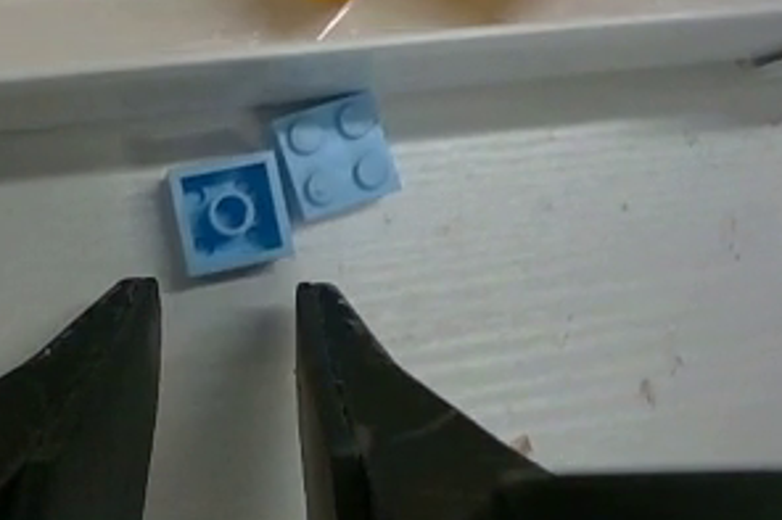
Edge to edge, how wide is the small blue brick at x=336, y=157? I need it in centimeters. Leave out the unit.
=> 1.6
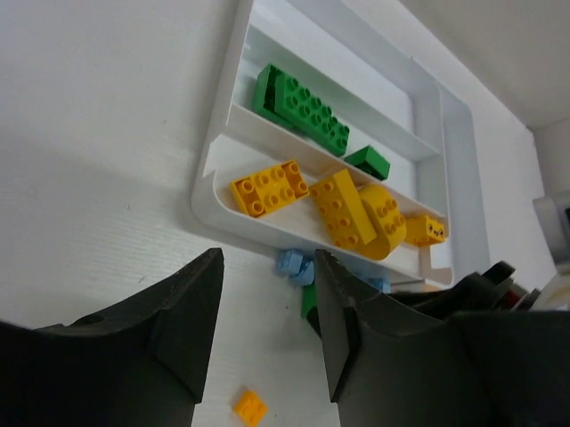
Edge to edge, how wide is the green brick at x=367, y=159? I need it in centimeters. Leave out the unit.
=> 2.1
